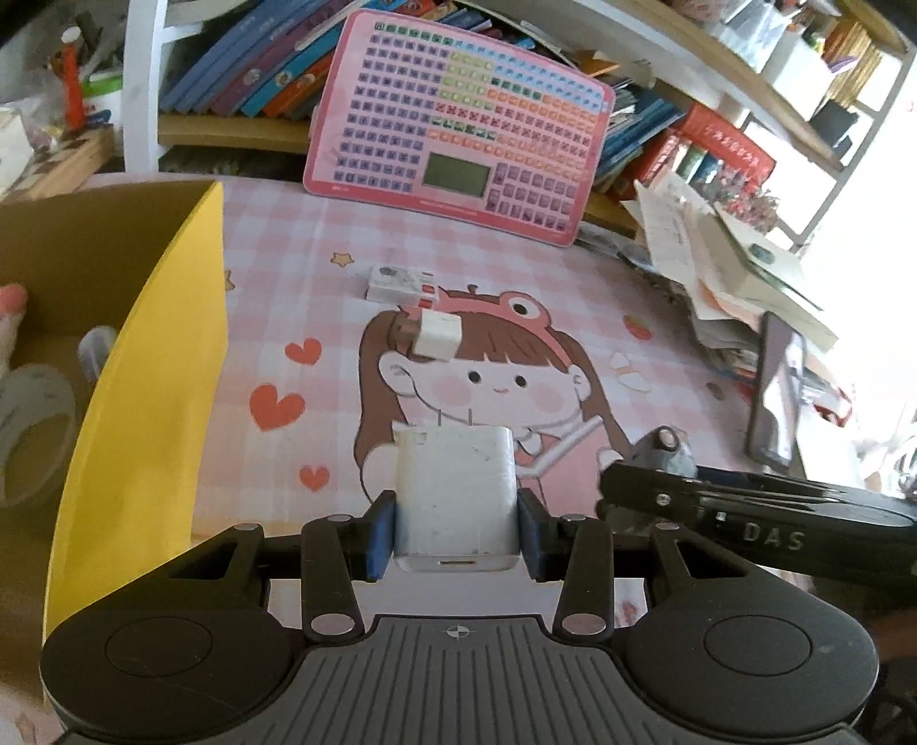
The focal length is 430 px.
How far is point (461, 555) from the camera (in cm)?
12.8
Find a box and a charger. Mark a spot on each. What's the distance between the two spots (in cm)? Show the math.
Box: at (154, 367), depth ≈ 12.6 cm
Charger: at (457, 492), depth ≈ 14.0 cm
Gap in the image plane ≈ 11.8 cm
Depth gap = 14.0 − 12.6 = 1.4 cm
Straight-line distance = √(gap in the image plane² + depth gap²) = √(11.8² + 1.4²) = 11.9 cm
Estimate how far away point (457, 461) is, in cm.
14.6
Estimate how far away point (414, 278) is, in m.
0.33
